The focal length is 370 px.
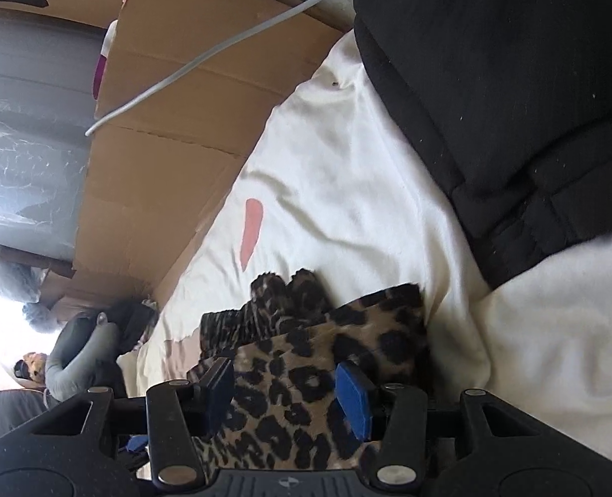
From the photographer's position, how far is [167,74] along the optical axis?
350 millimetres

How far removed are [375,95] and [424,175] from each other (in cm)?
8.3

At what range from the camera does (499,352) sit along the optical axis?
139 millimetres

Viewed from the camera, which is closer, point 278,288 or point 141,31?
point 278,288

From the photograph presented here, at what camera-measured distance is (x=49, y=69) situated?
1.680 feet

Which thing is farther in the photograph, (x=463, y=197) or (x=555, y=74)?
(x=463, y=197)

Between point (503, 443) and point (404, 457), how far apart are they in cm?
2.1

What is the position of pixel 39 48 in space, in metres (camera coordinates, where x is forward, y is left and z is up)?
(0.508, 0.502, 0.401)

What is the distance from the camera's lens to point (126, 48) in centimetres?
31.2

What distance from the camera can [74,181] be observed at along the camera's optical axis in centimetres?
57.8

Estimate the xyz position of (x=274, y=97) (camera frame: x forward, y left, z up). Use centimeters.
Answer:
(40.1, 3.4, 17.1)

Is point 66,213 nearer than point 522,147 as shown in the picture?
No

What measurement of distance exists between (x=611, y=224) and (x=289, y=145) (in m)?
0.278

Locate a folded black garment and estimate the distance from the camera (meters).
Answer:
(545, 91), 0.106 meters

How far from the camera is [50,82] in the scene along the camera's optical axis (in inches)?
19.98

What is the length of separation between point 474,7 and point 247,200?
0.315 metres

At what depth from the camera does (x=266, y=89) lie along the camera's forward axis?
390mm

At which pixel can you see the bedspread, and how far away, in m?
(345, 181), 0.265 m

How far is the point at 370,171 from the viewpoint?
242 mm
